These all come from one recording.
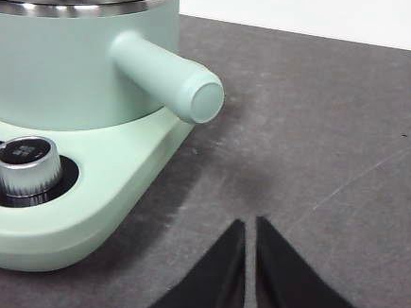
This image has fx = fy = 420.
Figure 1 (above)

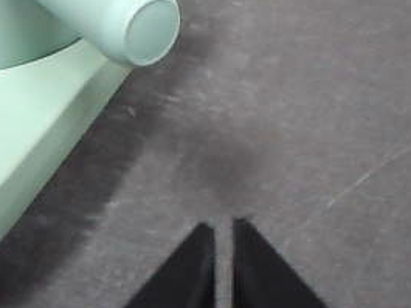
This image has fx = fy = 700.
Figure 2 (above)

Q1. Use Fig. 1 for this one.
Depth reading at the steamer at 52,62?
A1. ~0.28 m

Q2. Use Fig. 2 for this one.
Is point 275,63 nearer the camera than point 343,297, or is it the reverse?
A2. Point 343,297

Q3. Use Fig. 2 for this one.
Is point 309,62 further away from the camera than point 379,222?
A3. Yep

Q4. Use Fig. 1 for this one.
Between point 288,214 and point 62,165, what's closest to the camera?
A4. Point 62,165

